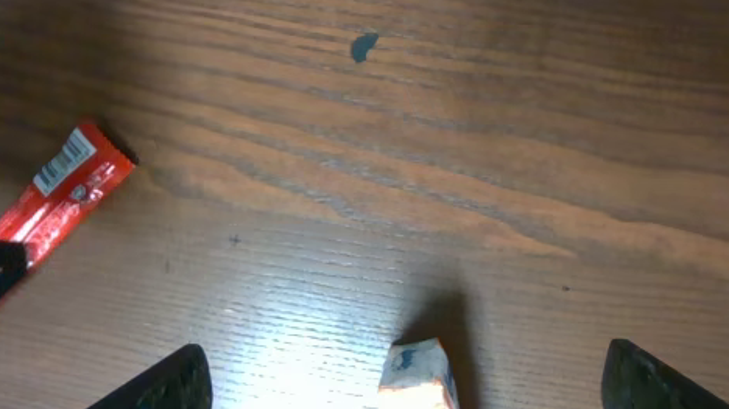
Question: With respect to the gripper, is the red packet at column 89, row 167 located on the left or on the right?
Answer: left

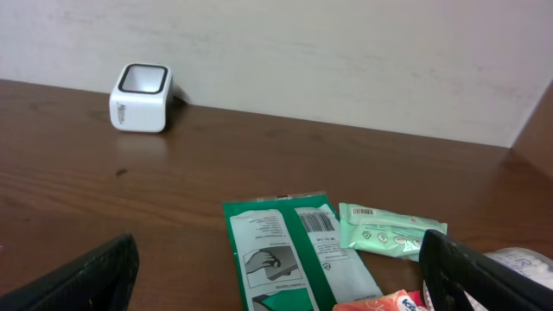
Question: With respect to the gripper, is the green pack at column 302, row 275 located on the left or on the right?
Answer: right

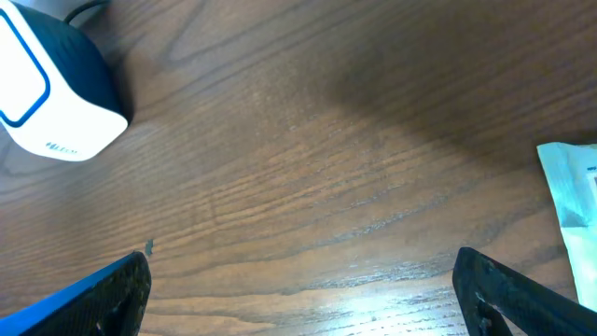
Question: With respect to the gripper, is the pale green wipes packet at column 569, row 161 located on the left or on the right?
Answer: right

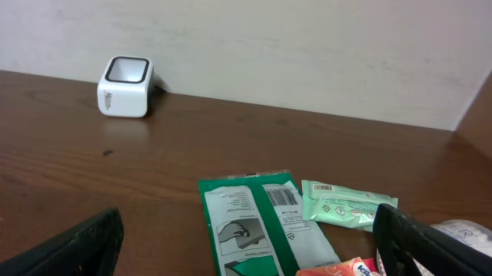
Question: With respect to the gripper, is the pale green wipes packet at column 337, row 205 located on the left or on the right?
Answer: right

